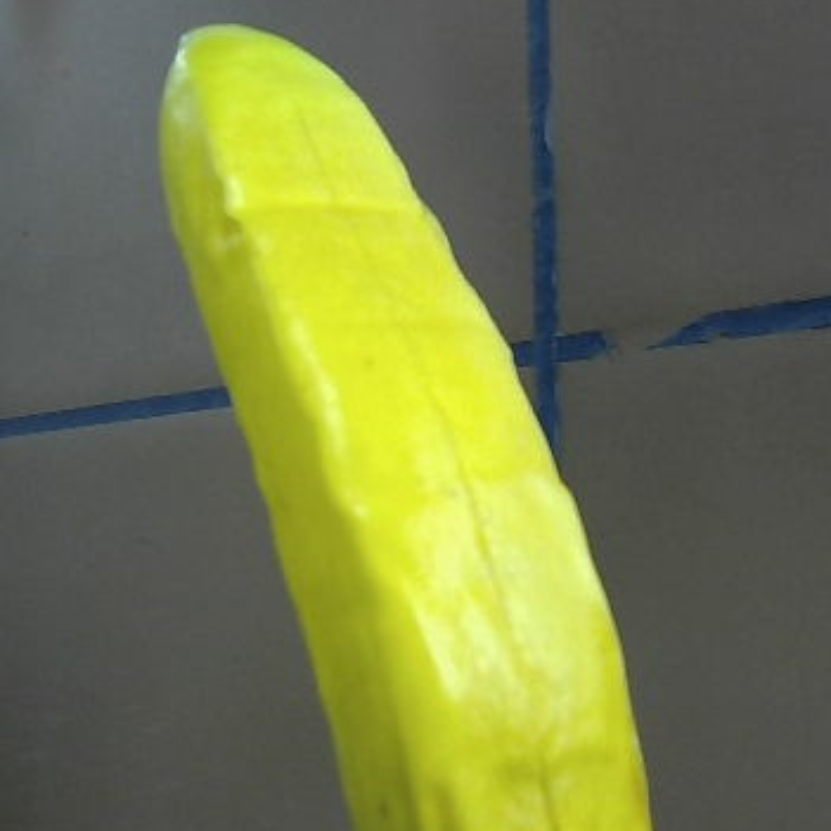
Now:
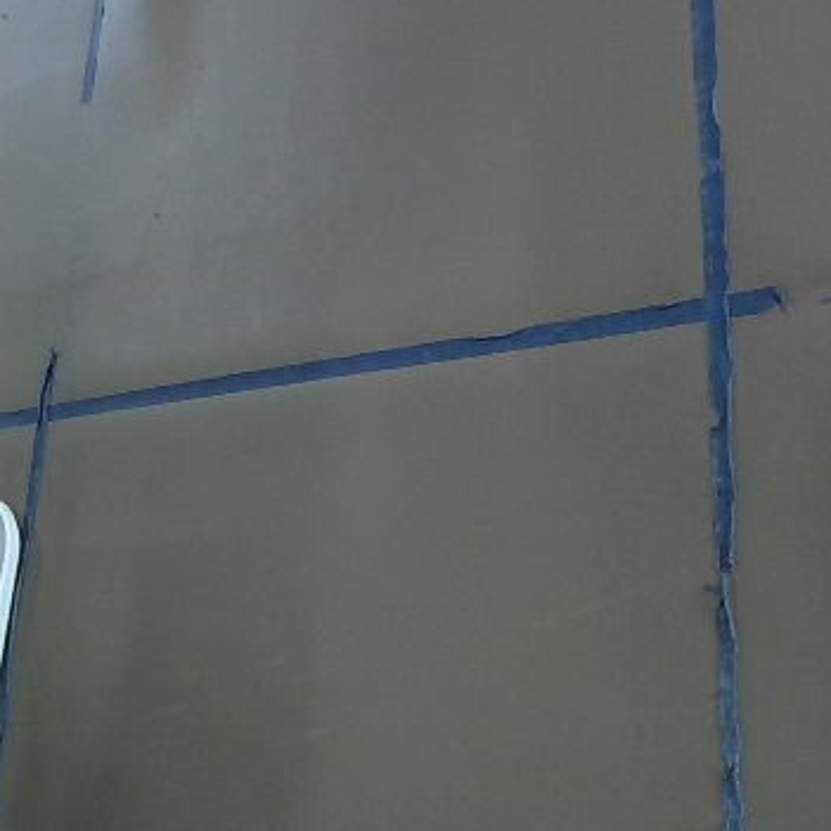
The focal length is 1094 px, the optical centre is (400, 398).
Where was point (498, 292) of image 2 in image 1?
hidden
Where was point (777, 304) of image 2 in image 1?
[603, 349]
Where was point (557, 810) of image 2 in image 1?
out of view
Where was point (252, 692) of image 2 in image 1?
[110, 739]
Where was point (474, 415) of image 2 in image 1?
hidden
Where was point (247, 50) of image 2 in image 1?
[109, 58]
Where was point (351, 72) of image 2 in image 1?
hidden
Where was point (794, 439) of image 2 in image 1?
[616, 495]
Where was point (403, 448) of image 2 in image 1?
[250, 490]
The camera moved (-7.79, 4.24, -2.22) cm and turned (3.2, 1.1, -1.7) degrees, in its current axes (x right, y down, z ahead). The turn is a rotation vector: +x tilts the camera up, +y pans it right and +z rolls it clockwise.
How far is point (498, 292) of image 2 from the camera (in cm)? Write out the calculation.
In image 1: hidden, so can't triangulate
Depth by eye ≈ 49.1 cm
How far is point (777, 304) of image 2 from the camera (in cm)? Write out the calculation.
In image 1: (603, 349)
Lens distortion: small
Without the rotation = (603, 349) rotated by (-3.2, -1.1, 1.7) degrees = (582, 416)
Disparity in x = 582 - 777 = -195 px
Pixels from centre = 582 - 400 = 182 px
Depth = (focal length × move right - pixels from centre × move ahead) / disparity = (1094 × (-7.79) - 182 × (-2.22)) / (-195) = (-8522.26 - (-404.04)) / (-195) = -8118.22 / (-195) = 41.6 cm
